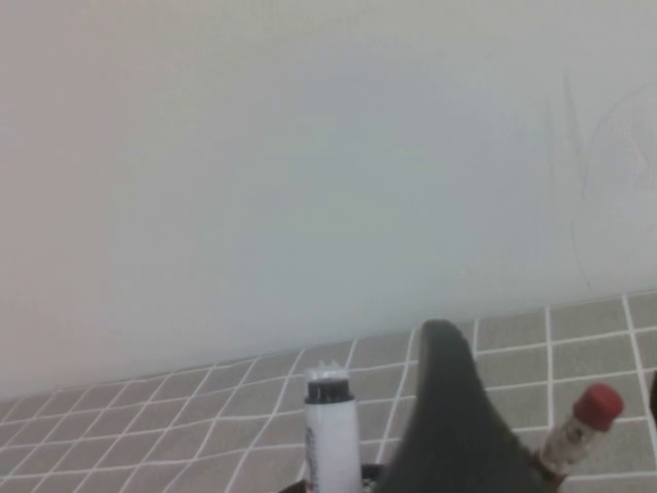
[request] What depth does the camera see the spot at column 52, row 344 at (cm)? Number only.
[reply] 62.8
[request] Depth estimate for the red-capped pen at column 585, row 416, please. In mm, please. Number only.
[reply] 115
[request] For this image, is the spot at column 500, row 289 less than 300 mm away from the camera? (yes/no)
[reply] No.
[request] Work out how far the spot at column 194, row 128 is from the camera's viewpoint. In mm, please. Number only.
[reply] 479
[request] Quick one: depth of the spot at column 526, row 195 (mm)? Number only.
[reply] 427
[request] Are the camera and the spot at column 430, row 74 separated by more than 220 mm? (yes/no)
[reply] Yes.
